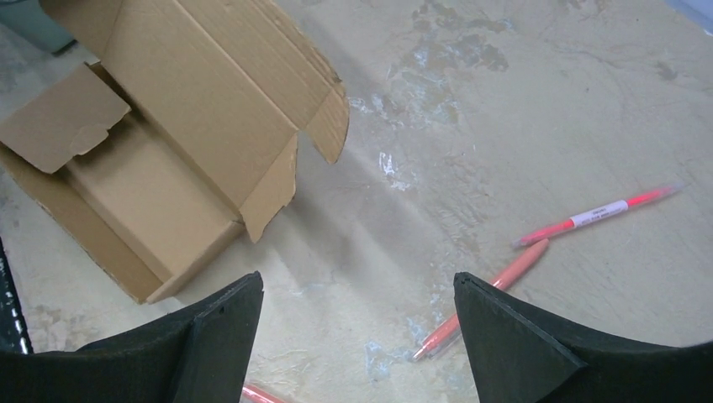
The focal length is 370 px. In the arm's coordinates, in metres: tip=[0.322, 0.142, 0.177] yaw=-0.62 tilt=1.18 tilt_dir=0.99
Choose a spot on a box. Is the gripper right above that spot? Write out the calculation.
Box: at (150, 149)
Going straight down, the gripper lands at: (379, 309)
Offset right in the image ≈ -0.217 m
Offset up in the image ≈ 0.149 m
Image right, in the arm's axes = (cos(yaw), sin(yaw)) = (cos(-0.62), sin(-0.62)) = (0.814, -0.581)
Image up, in the arm's axes = (-sin(yaw), cos(yaw)) = (0.581, 0.814)
Move = offset right × image right + offset up × image up = -0.217 × (0.814, -0.581) + 0.149 × (0.581, 0.814) = (-0.090, 0.247) m
Goal = tip + move = (0.322, 0.142) + (-0.090, 0.247) = (0.232, 0.389) m
Distance to move = √((-0.090)² + 0.247²) = 0.263 m
Lined up (within 0.02 m)? 0.263 ≥ 0.02, so no
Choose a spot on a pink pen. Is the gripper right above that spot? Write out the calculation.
Pink pen: at (604, 211)
Going straight down, the gripper lands at: (379, 309)
Offset right in the image ≈ 0.191 m
Offset up in the image ≈ 0.075 m
Image right, in the arm's axes = (cos(yaw), sin(yaw)) = (cos(-0.62), sin(-0.62)) = (0.814, -0.581)
Image up, in the arm's axes = (-sin(yaw), cos(yaw)) = (0.581, 0.814)
Move = offset right × image right + offset up × image up = 0.191 × (0.814, -0.581) + 0.075 × (0.581, 0.814) = (0.199, -0.050) m
Goal = tip + move = (0.322, 0.142) + (0.199, -0.050) = (0.521, 0.092) m
Distance to move = √(0.199² + (-0.050)²) = 0.205 m
Lined up (within 0.02 m)? 0.205 ≥ 0.02, so no
